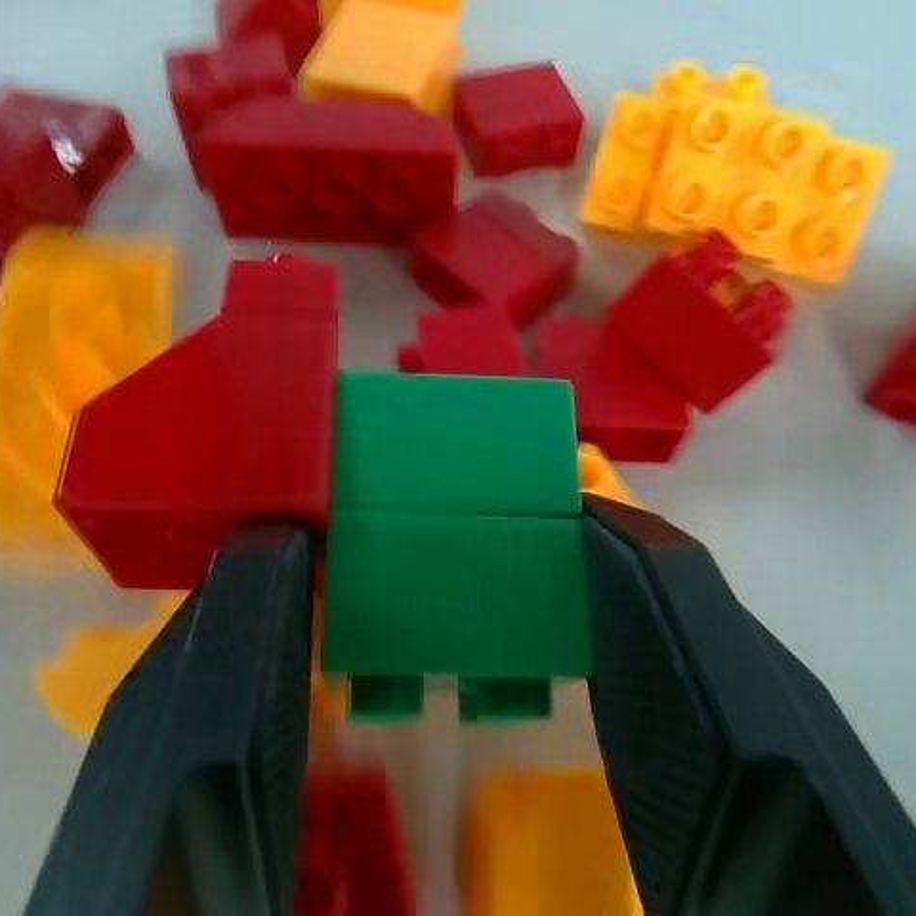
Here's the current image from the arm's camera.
Supposing the image were spun a quarter turn twice, would the green block at x=457, y=546 lie to the left or right of the red brick at x=197, y=458? -> Left
If a push sent the red brick at x=197, y=458 sliding toward the green block at x=457, y=546, which direction would it head from the camera's viewpoint, right or left? -> Right
